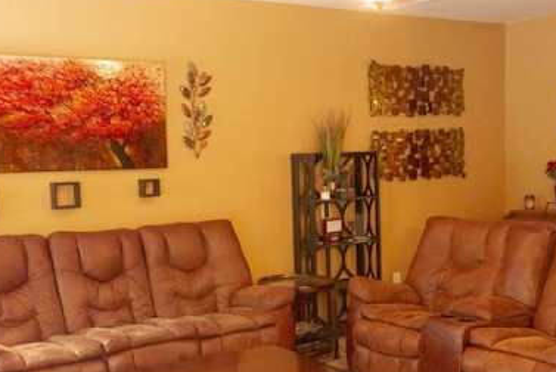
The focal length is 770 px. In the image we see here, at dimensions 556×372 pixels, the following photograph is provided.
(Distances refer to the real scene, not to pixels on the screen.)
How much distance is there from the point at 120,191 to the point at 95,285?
750mm

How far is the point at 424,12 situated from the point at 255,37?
5.10 ft

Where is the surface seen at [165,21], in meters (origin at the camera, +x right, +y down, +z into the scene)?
(-0.75, -1.10, 5.28)

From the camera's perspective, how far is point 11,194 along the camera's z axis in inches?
186

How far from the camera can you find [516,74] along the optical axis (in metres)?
6.99

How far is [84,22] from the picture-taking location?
4.99 m

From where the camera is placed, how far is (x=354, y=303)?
4800 millimetres

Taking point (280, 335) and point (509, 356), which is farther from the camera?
point (280, 335)

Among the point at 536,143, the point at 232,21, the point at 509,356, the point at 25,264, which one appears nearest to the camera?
the point at 509,356

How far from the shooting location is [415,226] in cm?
649

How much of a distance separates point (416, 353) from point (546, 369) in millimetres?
842

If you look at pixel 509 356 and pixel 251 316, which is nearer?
pixel 509 356

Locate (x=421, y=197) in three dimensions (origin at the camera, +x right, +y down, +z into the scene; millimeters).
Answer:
(1211, 95, 6533)

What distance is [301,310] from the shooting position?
5.65 metres

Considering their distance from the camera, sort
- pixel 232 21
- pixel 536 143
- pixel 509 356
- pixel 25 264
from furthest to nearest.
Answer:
1. pixel 536 143
2. pixel 232 21
3. pixel 25 264
4. pixel 509 356

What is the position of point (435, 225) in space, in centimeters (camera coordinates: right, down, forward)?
(107, 27, 521)

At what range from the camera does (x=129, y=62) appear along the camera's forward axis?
5.10 m

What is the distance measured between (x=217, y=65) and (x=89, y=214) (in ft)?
4.56

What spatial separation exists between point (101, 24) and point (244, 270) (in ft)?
6.03

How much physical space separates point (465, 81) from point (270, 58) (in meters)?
2.00

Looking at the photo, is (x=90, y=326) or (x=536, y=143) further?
(x=536, y=143)

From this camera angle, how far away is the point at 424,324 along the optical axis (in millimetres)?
4262

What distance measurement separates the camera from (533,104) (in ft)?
22.5
